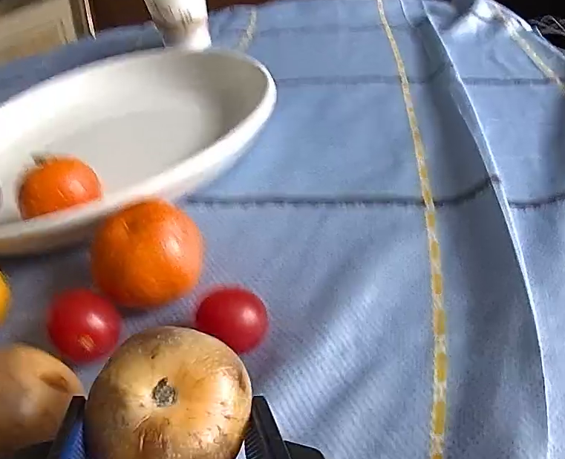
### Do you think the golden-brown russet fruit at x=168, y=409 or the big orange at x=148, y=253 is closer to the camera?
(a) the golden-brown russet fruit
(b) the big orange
a

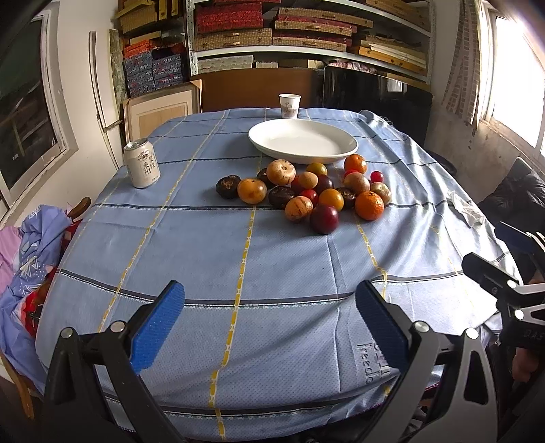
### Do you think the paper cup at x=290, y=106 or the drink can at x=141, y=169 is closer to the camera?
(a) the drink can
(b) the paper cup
a

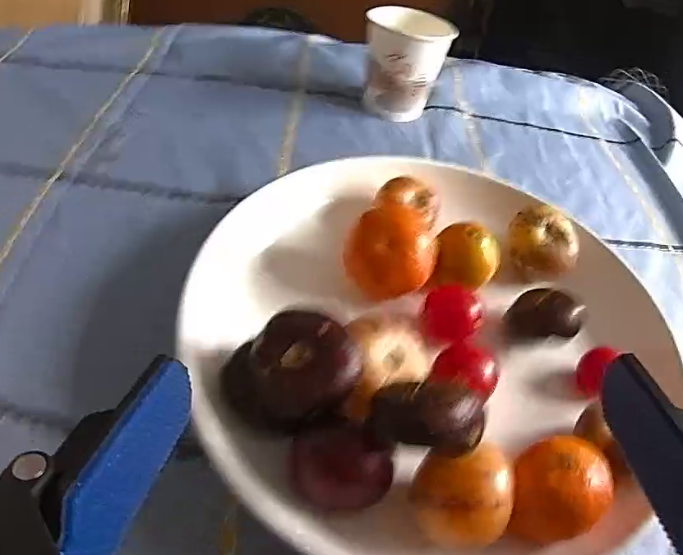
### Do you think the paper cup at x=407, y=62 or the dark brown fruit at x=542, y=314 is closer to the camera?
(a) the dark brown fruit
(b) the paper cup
a

